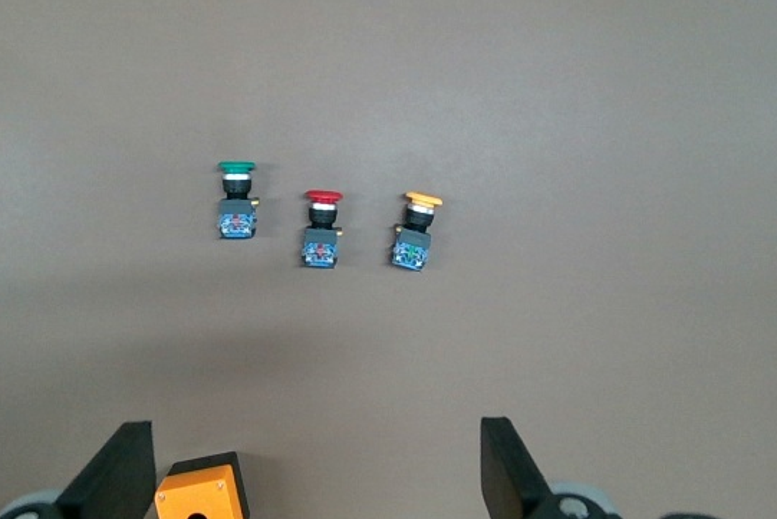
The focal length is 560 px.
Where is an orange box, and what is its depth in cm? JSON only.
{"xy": [201, 505], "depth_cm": 54.0}
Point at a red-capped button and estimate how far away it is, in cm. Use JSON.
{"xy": [319, 196], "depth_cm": 56.5}
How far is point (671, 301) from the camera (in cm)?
60.3
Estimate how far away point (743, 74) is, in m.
0.589
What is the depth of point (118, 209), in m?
0.584
